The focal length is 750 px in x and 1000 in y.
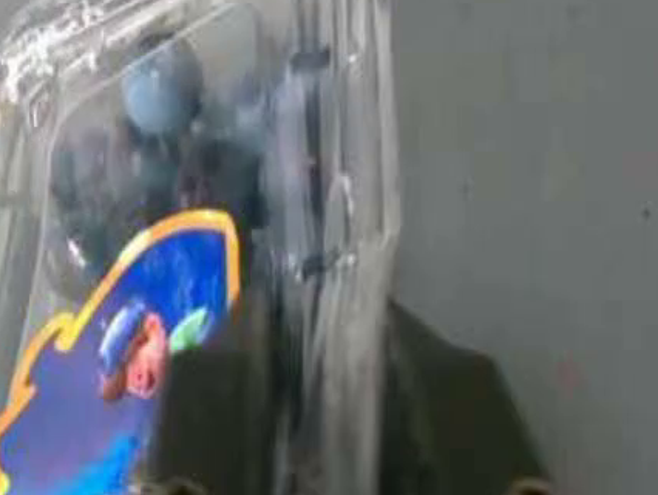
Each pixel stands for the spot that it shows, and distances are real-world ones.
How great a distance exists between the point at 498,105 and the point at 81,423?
0.101m

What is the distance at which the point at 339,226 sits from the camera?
153mm

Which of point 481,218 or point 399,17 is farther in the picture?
point 399,17

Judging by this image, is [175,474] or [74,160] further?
[74,160]

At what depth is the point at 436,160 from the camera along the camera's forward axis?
0.168 m

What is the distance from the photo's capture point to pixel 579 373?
13.7 centimetres

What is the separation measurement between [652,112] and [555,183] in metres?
0.021

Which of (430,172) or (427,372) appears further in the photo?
(430,172)

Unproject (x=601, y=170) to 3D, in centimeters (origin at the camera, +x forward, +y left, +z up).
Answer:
(15.3, -5.2, 1.1)

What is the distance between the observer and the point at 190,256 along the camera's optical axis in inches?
5.83

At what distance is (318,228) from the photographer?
152 mm

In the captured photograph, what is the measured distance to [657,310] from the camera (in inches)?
5.41

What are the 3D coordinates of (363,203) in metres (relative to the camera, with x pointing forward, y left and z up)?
(0.159, -0.007, 0.006)

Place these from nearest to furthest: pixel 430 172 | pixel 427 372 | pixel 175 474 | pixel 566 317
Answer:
1. pixel 175 474
2. pixel 427 372
3. pixel 566 317
4. pixel 430 172

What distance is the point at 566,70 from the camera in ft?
0.544

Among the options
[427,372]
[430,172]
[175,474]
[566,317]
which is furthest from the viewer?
[430,172]

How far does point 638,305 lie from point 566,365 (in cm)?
1.5

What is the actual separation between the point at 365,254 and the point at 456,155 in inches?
1.14

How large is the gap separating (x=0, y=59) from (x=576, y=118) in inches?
7.58

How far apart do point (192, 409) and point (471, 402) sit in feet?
0.125

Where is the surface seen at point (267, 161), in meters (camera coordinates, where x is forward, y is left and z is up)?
(0.161, 0.013, 0.013)

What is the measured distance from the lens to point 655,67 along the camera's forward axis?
158mm

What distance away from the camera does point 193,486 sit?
0.087 m
